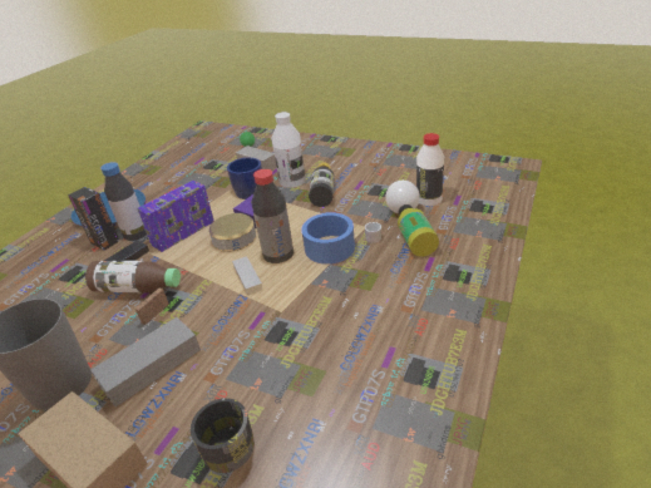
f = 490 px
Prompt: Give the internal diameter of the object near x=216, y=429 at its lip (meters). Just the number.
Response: 0.06

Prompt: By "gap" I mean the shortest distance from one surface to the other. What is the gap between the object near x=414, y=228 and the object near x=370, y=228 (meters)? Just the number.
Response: 0.03

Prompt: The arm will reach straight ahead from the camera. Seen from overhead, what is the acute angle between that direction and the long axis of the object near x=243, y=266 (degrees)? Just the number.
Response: 20

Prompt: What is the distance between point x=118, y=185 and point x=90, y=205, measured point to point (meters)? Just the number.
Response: 0.06

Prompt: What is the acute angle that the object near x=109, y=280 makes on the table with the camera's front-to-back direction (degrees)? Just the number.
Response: 78

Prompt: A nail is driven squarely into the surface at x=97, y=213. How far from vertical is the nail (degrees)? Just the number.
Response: 89

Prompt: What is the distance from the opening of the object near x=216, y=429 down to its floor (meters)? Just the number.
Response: 0.05

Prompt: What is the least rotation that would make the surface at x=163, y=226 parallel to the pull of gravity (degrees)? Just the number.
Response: 0

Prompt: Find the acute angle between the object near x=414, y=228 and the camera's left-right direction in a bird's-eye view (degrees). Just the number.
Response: 80

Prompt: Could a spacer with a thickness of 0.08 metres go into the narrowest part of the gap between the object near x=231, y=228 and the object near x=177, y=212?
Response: no

